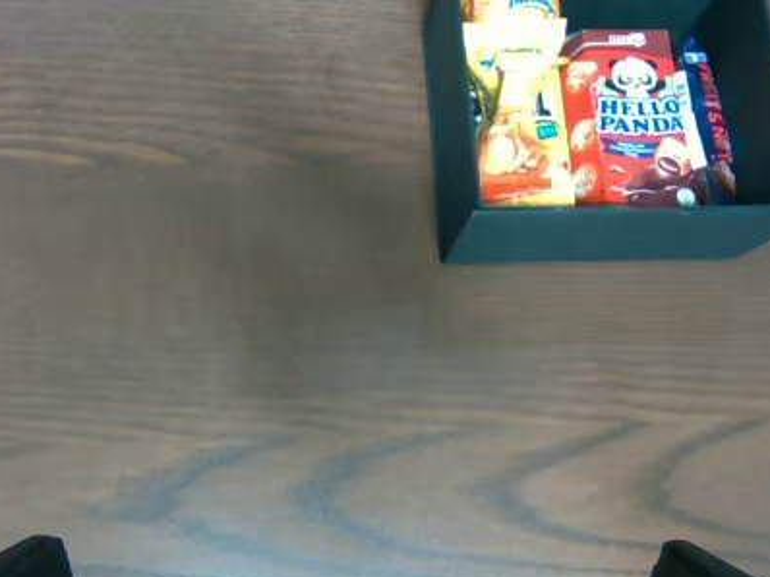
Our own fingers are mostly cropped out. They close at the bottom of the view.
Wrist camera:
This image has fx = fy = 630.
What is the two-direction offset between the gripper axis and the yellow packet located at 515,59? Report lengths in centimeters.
Move 9.7 centimeters right and 6.3 centimeters up.
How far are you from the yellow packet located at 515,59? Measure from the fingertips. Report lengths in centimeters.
36.1 centimeters from the fingertips.
